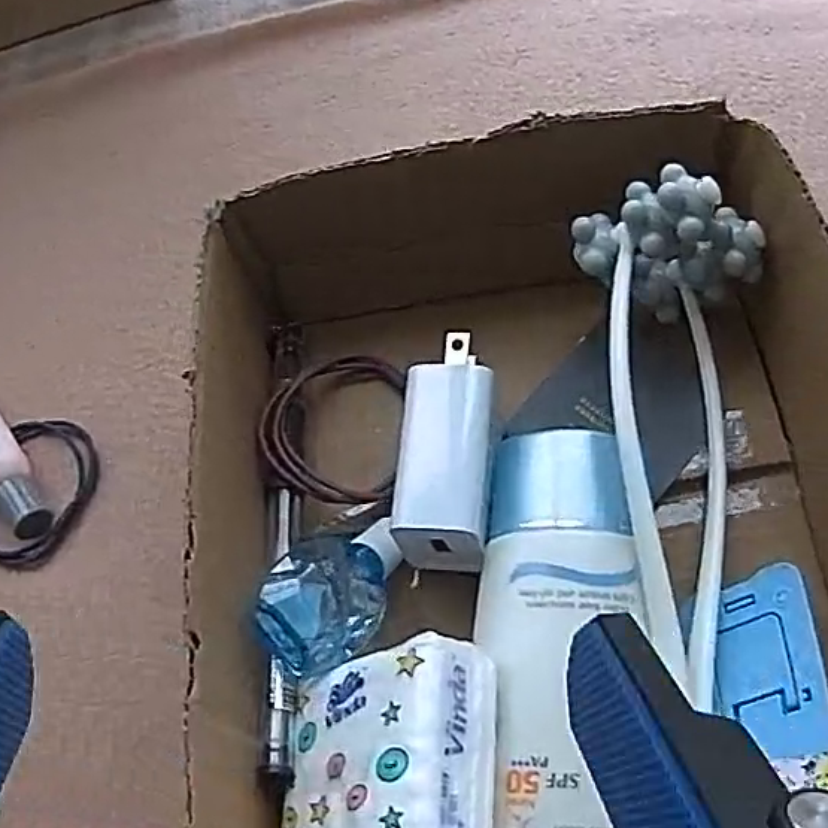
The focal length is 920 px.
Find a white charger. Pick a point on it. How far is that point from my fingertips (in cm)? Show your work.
Where the fingertips would meet: at (303, 638), depth ≈ 12.9 cm
White charger: at (443, 428), depth ≈ 23.1 cm
Ahead = object depth - fingertip depth = 23.1 - 12.9 = 10.2 cm
Right of the fingertips ≈ 3.6 cm
Down from the fingertips ≈ -2.5 cm
Straight-line distance = √(ahead² + right² + down²) = √(10.2² + 3.6² + (-2.5)²) = 11.1 cm
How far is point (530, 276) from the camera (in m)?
0.288
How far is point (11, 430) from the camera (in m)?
0.322
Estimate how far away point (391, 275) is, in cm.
28.9
